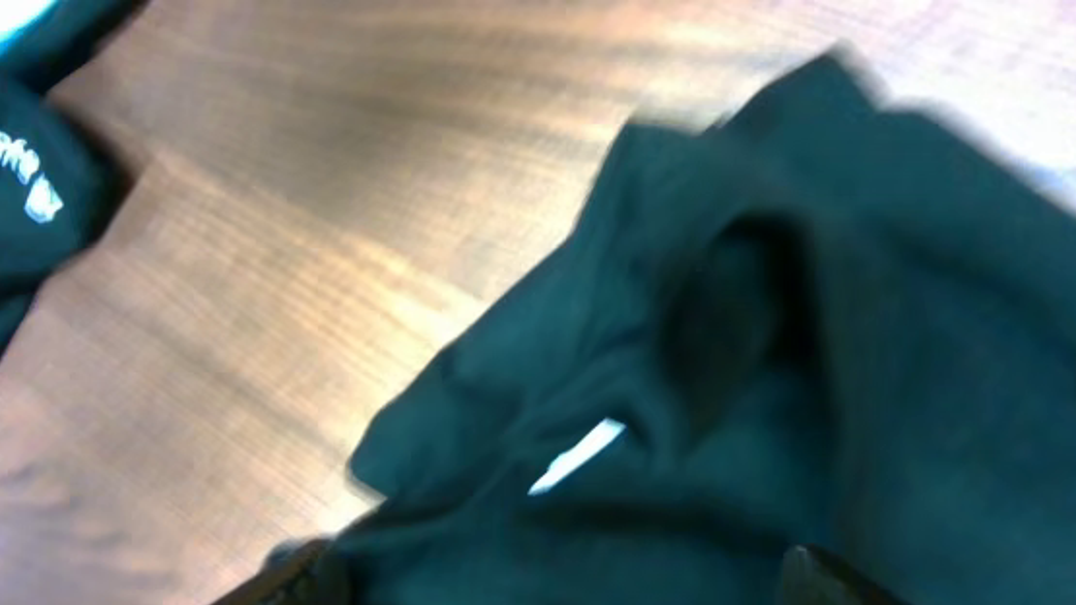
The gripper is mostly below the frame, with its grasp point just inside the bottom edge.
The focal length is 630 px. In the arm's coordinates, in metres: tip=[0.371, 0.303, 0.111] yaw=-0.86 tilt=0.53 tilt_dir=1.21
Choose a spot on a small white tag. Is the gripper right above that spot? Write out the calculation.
Small white tag: pixel (611, 427)
Spot straight below the gripper: (656, 466)
Error right in the image ≈ -0.015 m
Error up in the image ≈ 0.012 m
Image right, in the arm's axes = (cos(yaw), sin(yaw)) = (cos(-0.86), sin(-0.86)) = (0.652, -0.758)
Image up, in the arm's axes = (-sin(yaw), cos(yaw)) = (0.758, 0.652)
Move = error right * image right + error up * image up = -0.015 * (0.652, -0.758) + 0.012 * (0.758, 0.652) = (-0.001, 0.019) m
New position = tip + move = (0.371, 0.303) + (-0.001, 0.019) = (0.370, 0.322) m
Length of the move = sqrt((-0.001)^2 + 0.019^2) = 0.019 m
Lined up (within 0.02 m)? 0.019 < 0.02, so yes
